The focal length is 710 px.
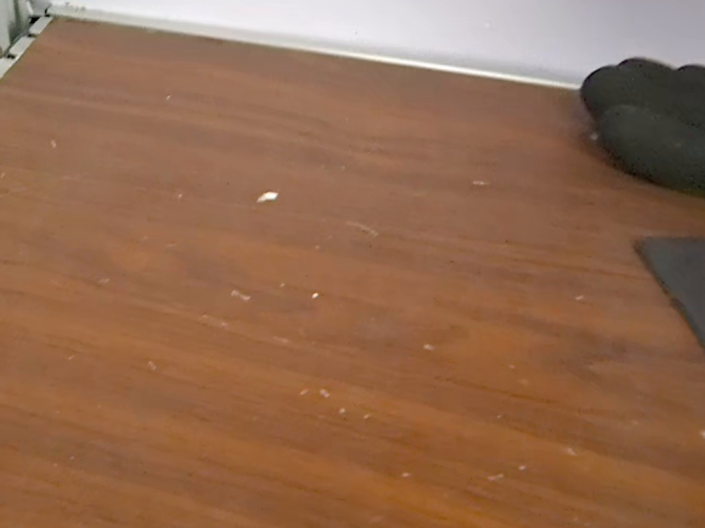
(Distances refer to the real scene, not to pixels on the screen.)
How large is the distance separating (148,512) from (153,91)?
247 mm

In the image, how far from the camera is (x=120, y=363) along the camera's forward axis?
23.9 cm

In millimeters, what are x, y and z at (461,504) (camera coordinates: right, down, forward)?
(31, 70, 228)

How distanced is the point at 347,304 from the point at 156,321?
74 millimetres

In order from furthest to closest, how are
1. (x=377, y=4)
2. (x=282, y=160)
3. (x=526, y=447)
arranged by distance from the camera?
(x=377, y=4)
(x=282, y=160)
(x=526, y=447)

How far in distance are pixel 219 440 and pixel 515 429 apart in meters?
0.098

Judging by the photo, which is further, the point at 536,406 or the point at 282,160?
the point at 282,160

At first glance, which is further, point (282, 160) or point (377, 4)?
point (377, 4)

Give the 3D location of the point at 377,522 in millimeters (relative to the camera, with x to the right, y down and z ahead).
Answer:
(7, 73, 216)

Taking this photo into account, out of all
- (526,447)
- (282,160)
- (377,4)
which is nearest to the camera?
(526,447)

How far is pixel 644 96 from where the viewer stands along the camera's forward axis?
397 millimetres

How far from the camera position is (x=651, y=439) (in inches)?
10.40

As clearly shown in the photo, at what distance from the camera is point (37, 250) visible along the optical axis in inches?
10.87

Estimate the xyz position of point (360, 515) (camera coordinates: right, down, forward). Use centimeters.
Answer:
(0.2, 7.1, 21.6)

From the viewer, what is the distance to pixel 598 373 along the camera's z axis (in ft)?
0.926

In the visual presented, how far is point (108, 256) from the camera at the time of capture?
0.920 ft

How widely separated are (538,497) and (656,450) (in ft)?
0.151

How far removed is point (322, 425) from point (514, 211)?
0.152 metres

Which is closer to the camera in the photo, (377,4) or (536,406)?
(536,406)

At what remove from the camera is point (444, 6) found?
0.473m

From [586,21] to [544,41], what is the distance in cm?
2.1

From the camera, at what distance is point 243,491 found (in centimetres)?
21.1

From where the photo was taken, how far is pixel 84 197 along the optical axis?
30.7 centimetres
